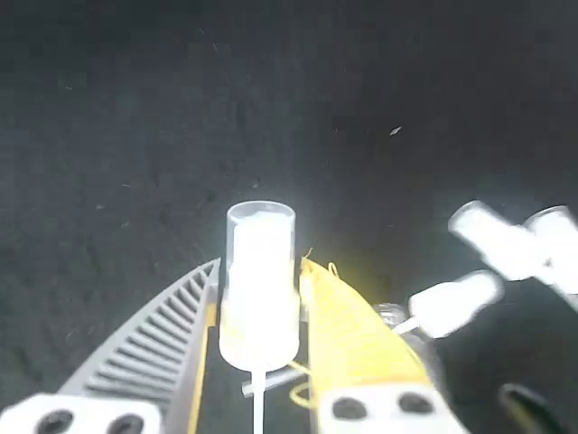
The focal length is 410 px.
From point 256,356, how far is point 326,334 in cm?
3.0

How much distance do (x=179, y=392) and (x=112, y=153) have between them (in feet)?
0.50

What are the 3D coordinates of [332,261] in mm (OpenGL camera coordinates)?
(26, -25, -203)

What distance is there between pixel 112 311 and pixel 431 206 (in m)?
0.17

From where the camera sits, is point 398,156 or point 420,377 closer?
point 420,377

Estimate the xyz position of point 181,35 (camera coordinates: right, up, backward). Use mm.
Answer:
(-45, 80, -187)

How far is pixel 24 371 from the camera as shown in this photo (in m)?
0.23

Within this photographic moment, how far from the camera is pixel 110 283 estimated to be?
216 millimetres

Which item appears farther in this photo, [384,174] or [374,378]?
[384,174]

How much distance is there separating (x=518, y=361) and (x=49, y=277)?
0.25 metres

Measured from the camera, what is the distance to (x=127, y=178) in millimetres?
205

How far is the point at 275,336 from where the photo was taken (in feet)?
0.41

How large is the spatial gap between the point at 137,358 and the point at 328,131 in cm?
13.4

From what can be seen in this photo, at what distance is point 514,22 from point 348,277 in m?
0.14

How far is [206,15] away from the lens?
0.601 ft

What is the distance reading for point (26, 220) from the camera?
214 millimetres

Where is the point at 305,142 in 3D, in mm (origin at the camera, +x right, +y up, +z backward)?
(12, 32, -192)

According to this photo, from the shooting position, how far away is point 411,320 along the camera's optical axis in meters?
0.21

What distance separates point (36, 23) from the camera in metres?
0.19

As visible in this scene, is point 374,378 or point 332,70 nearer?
point 374,378

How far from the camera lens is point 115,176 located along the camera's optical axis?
20.6 centimetres
